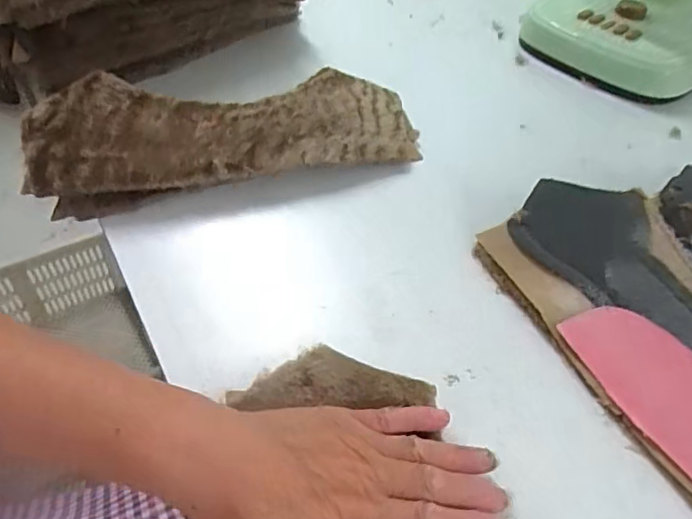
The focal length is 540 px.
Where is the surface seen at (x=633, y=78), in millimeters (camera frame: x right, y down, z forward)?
(361, -227, 649)

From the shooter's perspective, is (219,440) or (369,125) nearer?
(219,440)

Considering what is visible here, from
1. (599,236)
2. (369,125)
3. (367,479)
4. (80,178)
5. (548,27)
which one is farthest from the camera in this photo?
(548,27)

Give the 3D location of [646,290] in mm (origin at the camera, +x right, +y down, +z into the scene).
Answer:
(216, 22, 373)

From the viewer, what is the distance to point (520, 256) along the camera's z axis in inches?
16.70

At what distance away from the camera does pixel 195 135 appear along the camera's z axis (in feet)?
1.639

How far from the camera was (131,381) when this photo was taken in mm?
299

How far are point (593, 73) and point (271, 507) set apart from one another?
2.136 ft

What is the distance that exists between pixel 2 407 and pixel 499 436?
0.278 metres

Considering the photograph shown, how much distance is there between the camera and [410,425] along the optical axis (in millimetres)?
323

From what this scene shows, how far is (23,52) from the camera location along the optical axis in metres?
0.519

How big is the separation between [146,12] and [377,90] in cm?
25.4

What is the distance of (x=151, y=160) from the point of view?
47.0 centimetres

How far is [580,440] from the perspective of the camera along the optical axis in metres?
0.341

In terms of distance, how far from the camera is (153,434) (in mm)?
269

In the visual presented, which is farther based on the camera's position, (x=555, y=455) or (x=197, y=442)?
(x=555, y=455)

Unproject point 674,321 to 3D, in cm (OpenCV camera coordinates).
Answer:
(22.7, 4.3, 36.0)

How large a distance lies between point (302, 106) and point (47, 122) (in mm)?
224

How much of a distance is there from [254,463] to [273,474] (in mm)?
11

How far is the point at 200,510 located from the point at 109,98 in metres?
0.381

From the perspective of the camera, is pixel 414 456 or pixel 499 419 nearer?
pixel 414 456

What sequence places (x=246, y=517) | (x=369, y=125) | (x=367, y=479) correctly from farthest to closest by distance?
1. (x=369, y=125)
2. (x=367, y=479)
3. (x=246, y=517)

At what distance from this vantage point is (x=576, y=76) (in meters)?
0.683
